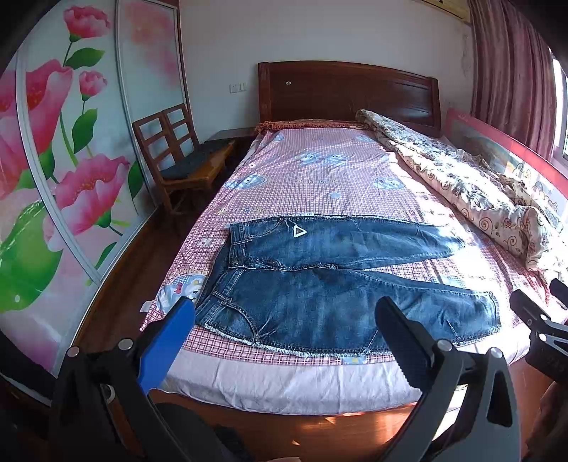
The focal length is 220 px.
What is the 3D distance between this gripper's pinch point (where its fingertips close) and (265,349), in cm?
33.2

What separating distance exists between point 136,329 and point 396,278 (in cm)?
122.7

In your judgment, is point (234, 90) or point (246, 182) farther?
point (234, 90)

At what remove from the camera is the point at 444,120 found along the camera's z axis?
59.36 inches

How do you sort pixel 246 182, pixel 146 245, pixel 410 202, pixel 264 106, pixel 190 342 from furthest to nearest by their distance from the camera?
pixel 264 106 → pixel 146 245 → pixel 246 182 → pixel 410 202 → pixel 190 342

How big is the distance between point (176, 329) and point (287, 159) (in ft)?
3.810

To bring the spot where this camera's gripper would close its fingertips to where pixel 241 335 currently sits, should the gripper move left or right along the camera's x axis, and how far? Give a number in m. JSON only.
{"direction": "left", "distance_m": 0.085}

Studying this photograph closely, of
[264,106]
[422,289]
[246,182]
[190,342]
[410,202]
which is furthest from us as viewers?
[264,106]

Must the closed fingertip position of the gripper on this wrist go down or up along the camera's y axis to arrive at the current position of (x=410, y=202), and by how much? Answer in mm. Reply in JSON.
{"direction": "up", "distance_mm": 183}

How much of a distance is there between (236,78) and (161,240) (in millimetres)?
1638

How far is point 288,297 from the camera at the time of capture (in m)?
0.481

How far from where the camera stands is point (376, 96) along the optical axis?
62.86 inches

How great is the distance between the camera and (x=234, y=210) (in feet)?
2.556

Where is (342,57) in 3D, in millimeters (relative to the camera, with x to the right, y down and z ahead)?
(553, -1673, 1447)

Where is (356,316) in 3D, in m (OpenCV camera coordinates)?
(0.158, 0.167, 0.430)

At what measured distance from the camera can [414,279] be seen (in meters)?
0.500

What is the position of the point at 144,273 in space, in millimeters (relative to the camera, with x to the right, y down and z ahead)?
(-903, 226, 1215)

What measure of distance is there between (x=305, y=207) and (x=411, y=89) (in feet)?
6.263

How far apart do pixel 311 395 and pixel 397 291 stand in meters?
0.312

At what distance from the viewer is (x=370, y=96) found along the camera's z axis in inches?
63.23

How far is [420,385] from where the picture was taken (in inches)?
2.35

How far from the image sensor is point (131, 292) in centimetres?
108.7

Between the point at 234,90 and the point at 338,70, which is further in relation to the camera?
the point at 234,90

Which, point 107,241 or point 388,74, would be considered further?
point 388,74

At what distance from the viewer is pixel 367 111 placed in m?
1.419

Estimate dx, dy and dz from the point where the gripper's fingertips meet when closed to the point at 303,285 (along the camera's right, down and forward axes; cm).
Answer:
(4.9, 7.4, 37.7)

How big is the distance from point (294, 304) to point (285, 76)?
1.956 meters
